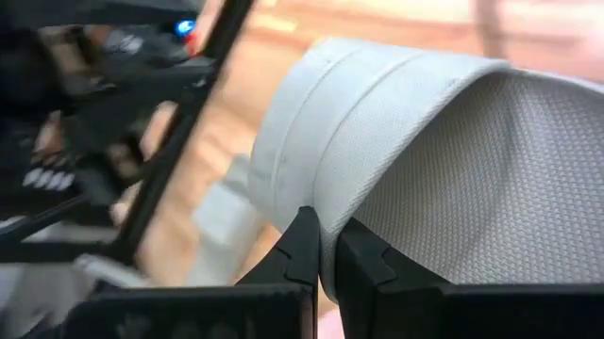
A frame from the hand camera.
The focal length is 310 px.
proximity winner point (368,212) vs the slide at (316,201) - The slide at (316,201).
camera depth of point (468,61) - 3.9 inches.
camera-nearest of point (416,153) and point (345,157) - Point (345,157).
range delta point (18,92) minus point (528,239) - 1.5 inches.
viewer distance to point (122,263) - 25.2 inches.
